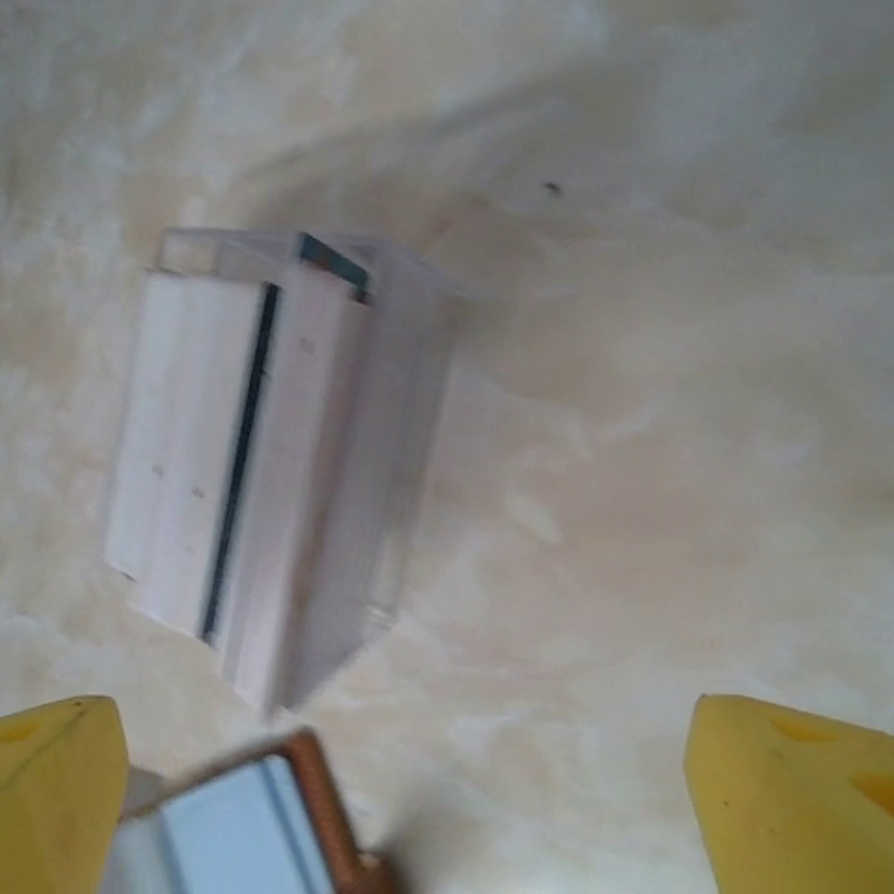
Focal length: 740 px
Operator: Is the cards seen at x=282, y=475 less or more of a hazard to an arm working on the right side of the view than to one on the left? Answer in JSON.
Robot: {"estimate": "less"}
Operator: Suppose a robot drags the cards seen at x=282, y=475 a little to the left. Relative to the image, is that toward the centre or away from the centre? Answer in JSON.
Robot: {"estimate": "away from the centre"}
